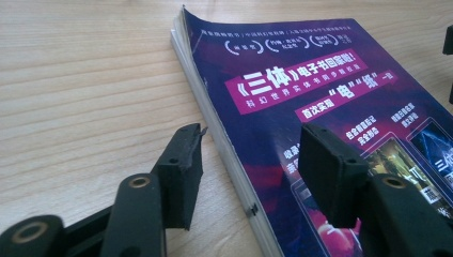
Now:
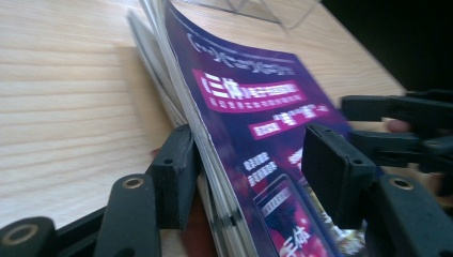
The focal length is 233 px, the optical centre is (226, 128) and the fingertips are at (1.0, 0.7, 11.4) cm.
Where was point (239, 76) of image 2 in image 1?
[287, 59]
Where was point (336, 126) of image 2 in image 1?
[405, 94]
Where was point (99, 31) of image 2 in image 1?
[159, 31]
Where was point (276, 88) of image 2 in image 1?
[330, 60]
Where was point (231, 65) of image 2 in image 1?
[277, 50]
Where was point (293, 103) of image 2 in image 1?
[351, 73]
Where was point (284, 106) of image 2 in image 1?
[341, 78]
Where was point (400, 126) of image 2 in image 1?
out of view
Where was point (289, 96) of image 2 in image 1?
[346, 67]
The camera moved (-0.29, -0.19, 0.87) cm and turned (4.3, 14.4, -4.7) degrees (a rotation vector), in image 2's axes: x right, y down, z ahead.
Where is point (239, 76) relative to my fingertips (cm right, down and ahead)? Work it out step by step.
In image 1: (287, 59)
Lens distortion: small
With the camera's turn undone = (287, 59) rotated by (-4.3, -14.4, 4.7) degrees = (231, 82)
Disparity in x = 231 − 239 = -8 px, too small to triangulate
Estimated depth ≈ 17.2 cm
Right of the camera = (x − centre x) × depth / focal length = (239 − 226) × 17.2 / 233 = 1.0 cm
Down from the camera = (y − centre y) × depth / focal length = (76 − 128) × 17.2 / 233 = -3.8 cm
Offset = (right, down, depth) − fingertips = (1.0, -3.8, 17.2) − (1.0, 0.7, 11.4) = (0.0, -4.5, 5.8) cm
Between the fingers? no
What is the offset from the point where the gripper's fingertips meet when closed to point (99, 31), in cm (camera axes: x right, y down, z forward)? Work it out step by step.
In image 1: (159, 31)
Lens distortion: small
With the camera's turn undone = (159, 31) rotated by (-4.3, -14.4, 4.7) degrees = (101, 34)
Disparity in y = 34 − 31 = 3 px, too small to triangulate
Estimated depth ≈ 14.8 cm
Right of the camera = (x − centre x) × depth / focal length = (99 − 226) × 14.8 / 233 = -8.1 cm
Down from the camera = (y − centre y) × depth / focal length = (31 − 128) × 14.8 / 233 = -6.2 cm
Offset = (right, down, depth) − fingertips = (-8.1, -6.2, 14.8) − (1.0, 0.7, 11.4) = (-9.1, -6.9, 3.4) cm
Between the fingers? no
